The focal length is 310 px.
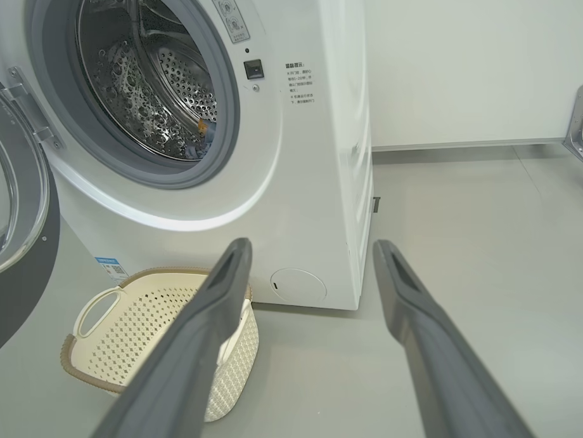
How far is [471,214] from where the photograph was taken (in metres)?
0.764

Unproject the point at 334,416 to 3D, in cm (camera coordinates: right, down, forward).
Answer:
(6.3, 29.2, 46.0)

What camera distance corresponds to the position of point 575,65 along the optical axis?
2.452 feet

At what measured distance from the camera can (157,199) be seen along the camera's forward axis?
53.7 centimetres

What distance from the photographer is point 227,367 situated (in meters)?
0.447

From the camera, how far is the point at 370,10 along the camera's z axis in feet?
2.517

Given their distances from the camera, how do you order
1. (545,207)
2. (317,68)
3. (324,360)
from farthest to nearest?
(545,207) → (324,360) → (317,68)

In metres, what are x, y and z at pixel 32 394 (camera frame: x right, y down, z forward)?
(-0.490, 0.331, 0.578)

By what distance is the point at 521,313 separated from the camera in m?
0.533

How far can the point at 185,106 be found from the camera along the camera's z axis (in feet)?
2.404

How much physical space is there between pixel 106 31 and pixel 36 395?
27.68 inches

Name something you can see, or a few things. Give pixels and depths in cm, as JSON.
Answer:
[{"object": "drum", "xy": [147, 86], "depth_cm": 70.0}]

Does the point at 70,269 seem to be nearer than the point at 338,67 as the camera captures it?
No

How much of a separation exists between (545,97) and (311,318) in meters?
0.850

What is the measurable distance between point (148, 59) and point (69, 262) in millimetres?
622

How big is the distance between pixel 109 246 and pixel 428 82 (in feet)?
2.888

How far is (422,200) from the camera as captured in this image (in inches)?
33.46

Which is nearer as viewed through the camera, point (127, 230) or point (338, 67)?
point (338, 67)
